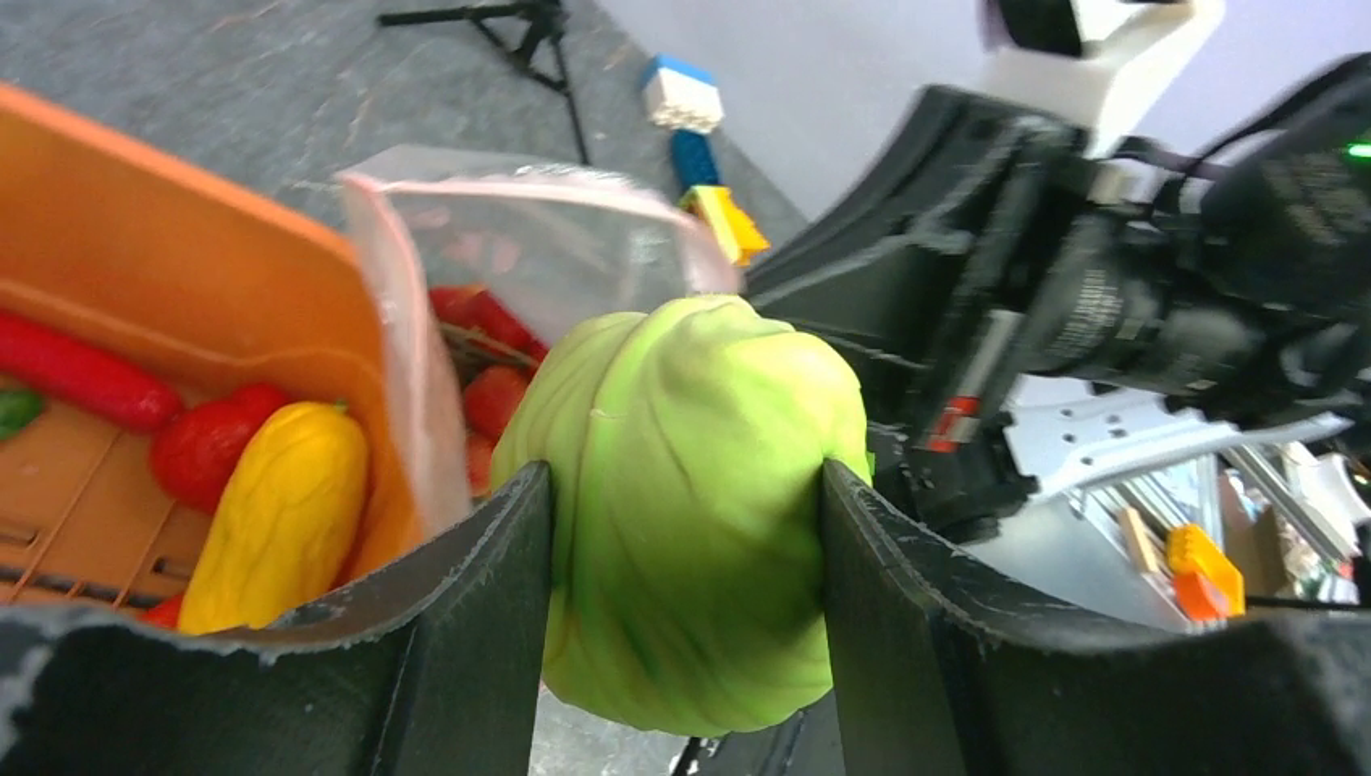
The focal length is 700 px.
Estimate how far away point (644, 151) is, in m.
0.631
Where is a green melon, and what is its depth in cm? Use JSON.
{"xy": [687, 535], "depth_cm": 12.9}
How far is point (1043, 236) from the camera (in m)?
0.198
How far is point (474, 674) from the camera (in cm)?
8.7
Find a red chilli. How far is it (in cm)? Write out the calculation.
Position in the image: (81, 369)
Edges: (73, 402), (97, 347)
Size in the image = √((97 - 73)² + (402 - 347)²) = 60 px
Real size ≈ 2.4 cm
Distance = focal length × real size / size in the image = 700 × 2.4 / 60 = 28.0 cm
